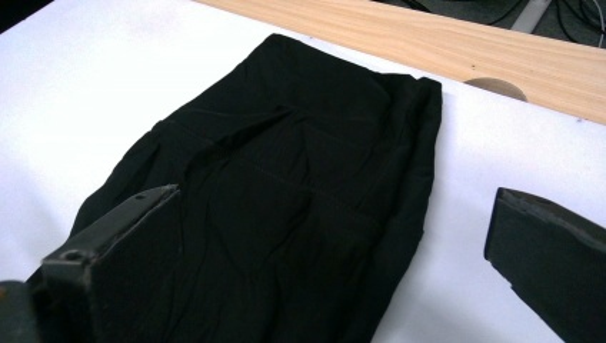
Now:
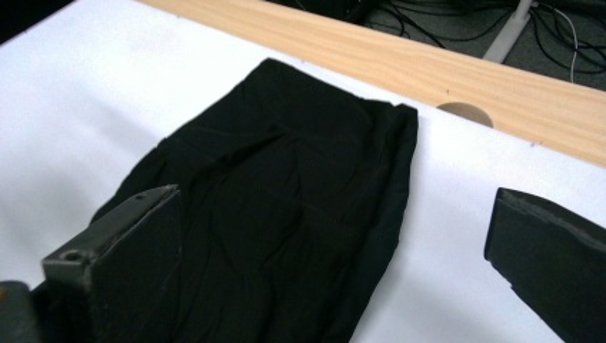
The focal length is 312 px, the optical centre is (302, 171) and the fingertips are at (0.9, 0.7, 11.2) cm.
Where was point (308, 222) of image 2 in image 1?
[318, 210]
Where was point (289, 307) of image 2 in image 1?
[296, 309]
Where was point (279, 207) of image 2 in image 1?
[285, 194]
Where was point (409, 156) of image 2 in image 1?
[433, 136]
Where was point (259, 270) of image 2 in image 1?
[262, 266]
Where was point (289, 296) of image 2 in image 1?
[296, 295]
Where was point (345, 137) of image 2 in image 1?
[359, 116]
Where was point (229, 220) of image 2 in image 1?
[228, 209]
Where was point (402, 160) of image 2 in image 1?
[425, 140]
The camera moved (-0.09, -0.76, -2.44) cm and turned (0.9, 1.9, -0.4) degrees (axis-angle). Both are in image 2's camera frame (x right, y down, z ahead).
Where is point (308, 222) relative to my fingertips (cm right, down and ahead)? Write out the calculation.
In image 1: (318, 210)
Lens distortion: small
Corrected for the turn = (318, 210) rotated by (-0.9, -1.9, 0.4) degrees = (307, 215)
Parallax in y = 215 - 222 = -7 px, too small to triangulate
Depth ≈ 17.8 cm
Right of the camera = (x - centre x) * depth / focal length = (308 - 302) * 17.8 / 312 = 0.3 cm
Down from the camera = (y - centre y) * depth / focal length = (222 - 171) * 17.8 / 312 = 2.9 cm
From the fingertips = (right, down, depth) - fingertips = (0.3, 2.9, 17.8) - (0.9, 0.7, 11.2) = (-0.6, 2.2, 6.6) cm
Would the fingertips close on that exact spot? no
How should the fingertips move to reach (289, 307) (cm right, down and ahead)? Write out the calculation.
In image 1: (296, 309)
Lens distortion: small
Corrected for the turn = (296, 309) rotated by (-0.9, -1.9, 0.4) degrees = (285, 315)
Parallax in y = 315 - 307 = 8 px, too small to triangulate
Depth ≈ 16.2 cm
Right of the camera = (x - centre x) * depth / focal length = (289 - 302) * 16.2 / 312 = -0.7 cm
Down from the camera = (y - centre y) * depth / focal length = (307 - 171) * 16.2 / 312 = 7.1 cm
From the fingertips = (right, down, depth) - fingertips = (-0.7, 7.1, 16.2) - (0.9, 0.7, 11.2) = (-1.6, 6.4, 5.0) cm
Would the fingertips close on that exact spot? no
